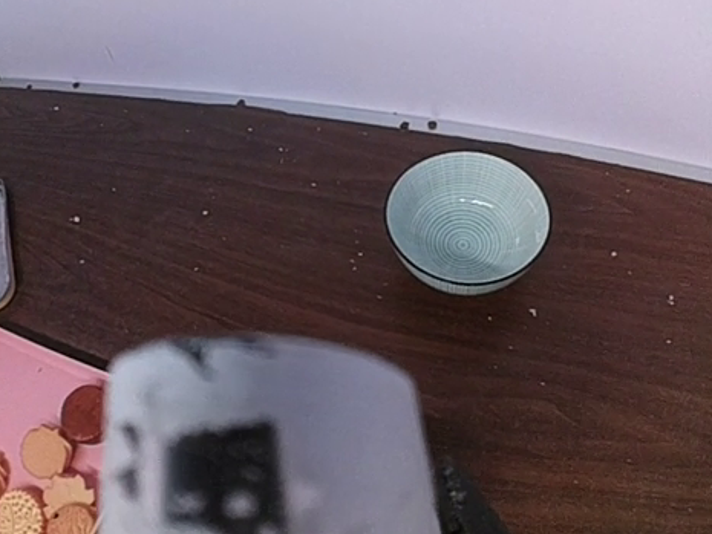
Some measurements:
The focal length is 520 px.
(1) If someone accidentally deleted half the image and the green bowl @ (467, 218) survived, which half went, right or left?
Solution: left
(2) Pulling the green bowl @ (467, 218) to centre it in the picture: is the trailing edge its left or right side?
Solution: right
